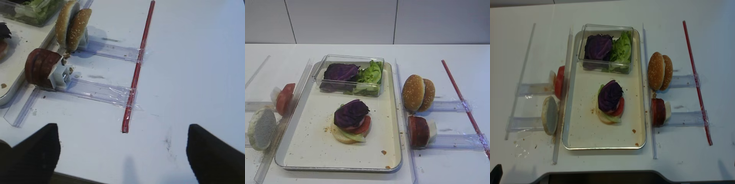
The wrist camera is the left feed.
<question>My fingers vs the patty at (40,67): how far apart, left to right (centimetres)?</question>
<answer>Left by 12.9 centimetres.</answer>
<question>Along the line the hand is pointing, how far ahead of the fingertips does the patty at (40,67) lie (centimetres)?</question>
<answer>18.7 centimetres.</answer>
